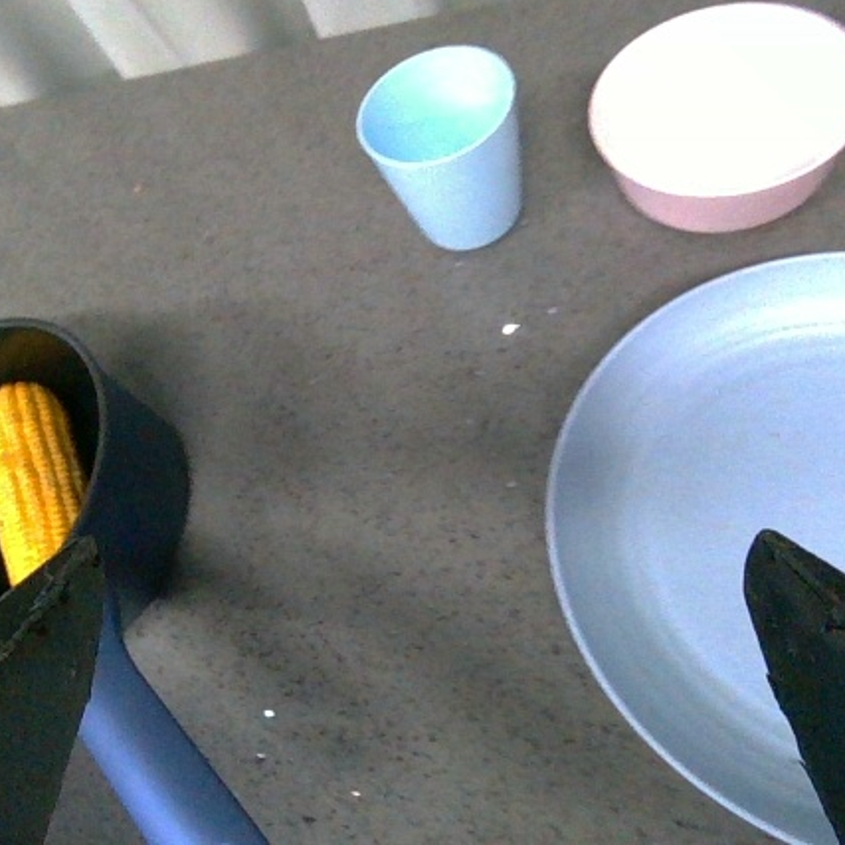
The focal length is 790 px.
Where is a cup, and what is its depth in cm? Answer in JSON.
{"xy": [438, 121], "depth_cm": 40.1}
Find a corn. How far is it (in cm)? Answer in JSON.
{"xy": [32, 477], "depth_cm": 39.6}
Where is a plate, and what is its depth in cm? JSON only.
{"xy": [802, 398], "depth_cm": 31.9}
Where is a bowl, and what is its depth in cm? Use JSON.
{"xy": [727, 111], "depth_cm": 39.6}
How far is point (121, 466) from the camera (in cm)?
35.4
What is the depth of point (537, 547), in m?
0.34
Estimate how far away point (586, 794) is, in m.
0.29
